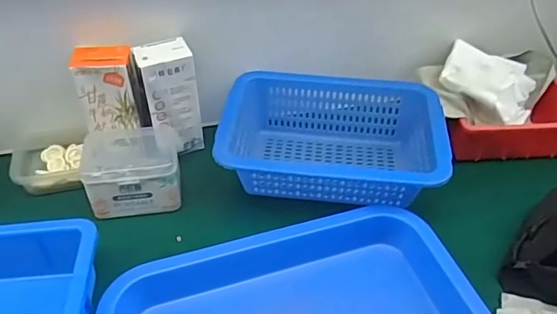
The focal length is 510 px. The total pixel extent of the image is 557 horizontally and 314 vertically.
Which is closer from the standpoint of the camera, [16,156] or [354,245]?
[354,245]

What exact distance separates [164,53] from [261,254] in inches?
8.82

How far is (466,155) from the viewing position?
1.898ft

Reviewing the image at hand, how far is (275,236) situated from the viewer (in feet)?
1.66

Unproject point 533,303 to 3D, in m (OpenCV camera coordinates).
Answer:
(0.226, 0.130, 0.448)

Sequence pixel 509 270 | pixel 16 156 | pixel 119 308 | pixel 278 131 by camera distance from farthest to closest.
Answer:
pixel 278 131
pixel 16 156
pixel 509 270
pixel 119 308

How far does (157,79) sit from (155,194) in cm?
11.7

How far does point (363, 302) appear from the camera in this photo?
46.8cm

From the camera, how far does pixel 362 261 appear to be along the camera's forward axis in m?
0.48

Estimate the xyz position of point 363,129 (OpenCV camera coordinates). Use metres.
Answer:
(0.101, -0.033, 0.599)

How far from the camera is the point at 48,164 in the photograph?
0.56 metres

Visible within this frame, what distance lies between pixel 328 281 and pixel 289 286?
38mm

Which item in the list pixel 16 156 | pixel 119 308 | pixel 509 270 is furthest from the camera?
pixel 16 156

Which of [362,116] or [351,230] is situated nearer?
[351,230]

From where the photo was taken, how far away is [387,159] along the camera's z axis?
58.0 cm

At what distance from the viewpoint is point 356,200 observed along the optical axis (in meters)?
0.52

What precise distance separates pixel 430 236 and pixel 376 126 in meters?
0.17

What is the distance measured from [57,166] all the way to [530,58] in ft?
1.95

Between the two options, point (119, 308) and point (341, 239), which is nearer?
point (119, 308)

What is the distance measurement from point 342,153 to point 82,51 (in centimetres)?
30.2

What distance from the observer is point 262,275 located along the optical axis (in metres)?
0.50

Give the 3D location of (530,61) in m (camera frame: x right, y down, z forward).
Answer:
(0.327, -0.124, 0.656)

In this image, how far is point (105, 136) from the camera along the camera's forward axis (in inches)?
21.61
